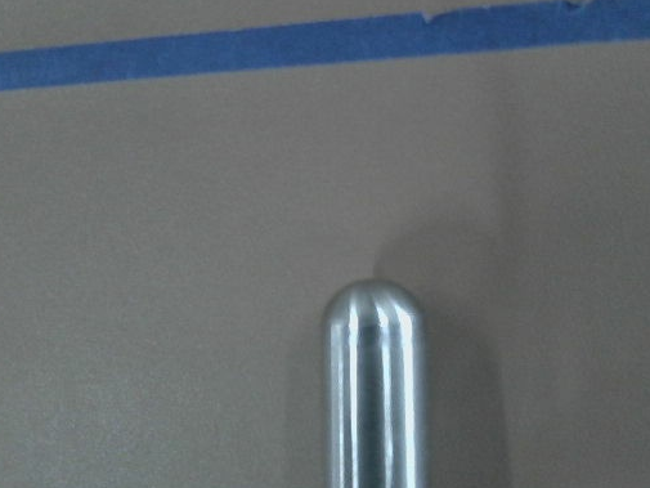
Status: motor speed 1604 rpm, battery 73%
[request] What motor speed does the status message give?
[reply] The motor speed is 1604 rpm.
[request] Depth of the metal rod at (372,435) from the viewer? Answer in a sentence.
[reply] It's about 13.5 cm away.
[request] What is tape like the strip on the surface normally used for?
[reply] It is normally used for masking off edges when painting or for marking out areas.
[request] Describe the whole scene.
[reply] A plain grey-brown surface fills the view, with a strip of blue tape running across the top at a slight slant. A shiny, silver-coloured rod with a rounded end comes up from the bottom edge, a little right of centre. Soft shadows fall on the surface around it.
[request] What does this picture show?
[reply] It shows the rounded end of a shiny metal rod against a plain grey-brown surface with a strip of blue tape across it.
